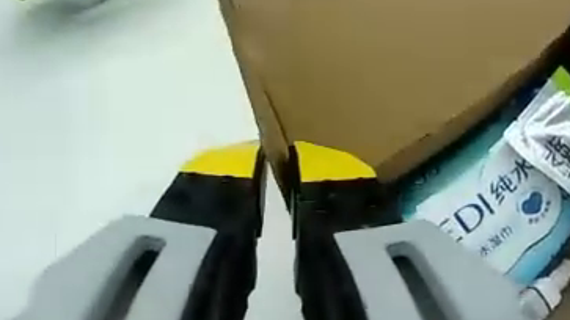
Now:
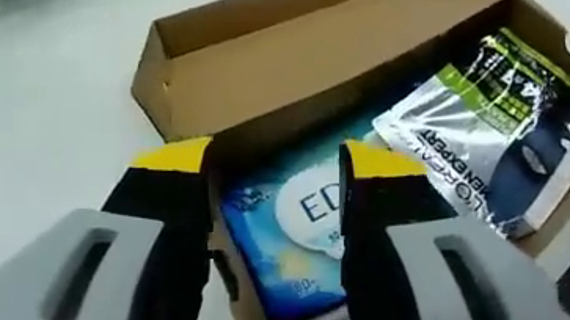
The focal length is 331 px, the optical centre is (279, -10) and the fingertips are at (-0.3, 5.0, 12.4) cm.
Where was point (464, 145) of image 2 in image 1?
out of view
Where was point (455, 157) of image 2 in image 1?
out of view
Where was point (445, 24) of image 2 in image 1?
[558, 29]
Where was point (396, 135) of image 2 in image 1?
[524, 144]
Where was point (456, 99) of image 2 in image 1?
[569, 101]
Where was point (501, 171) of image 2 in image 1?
out of view
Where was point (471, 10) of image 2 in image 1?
out of view
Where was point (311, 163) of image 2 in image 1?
[449, 180]
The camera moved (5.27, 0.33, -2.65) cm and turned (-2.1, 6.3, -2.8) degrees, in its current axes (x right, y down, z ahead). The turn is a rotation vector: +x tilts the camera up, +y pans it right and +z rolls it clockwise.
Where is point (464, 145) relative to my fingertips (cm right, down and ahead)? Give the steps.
Match in image 1: out of view, so can't triangulate
Estimated depth ≈ 16.7 cm
Right of the camera ≈ 11.5 cm
Down from the camera ≈ 9.7 cm
Offset = (right, down, depth) - fingertips = (11.5, 9.7, 16.7) - (-0.3, 5.0, 12.4) = (11.8, 4.7, 4.3) cm
Is that point where the fingertips would close? no
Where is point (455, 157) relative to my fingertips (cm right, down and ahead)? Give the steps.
Match in image 1: out of view, so can't triangulate
Estimated depth ≈ 16.2 cm
Right of the camera ≈ 10.7 cm
Down from the camera ≈ 10.2 cm
Offset = (right, down, depth) - fingertips = (10.7, 10.2, 16.2) - (-0.3, 5.0, 12.4) = (11.0, 5.2, 3.8) cm
Is that point where the fingertips would close? no
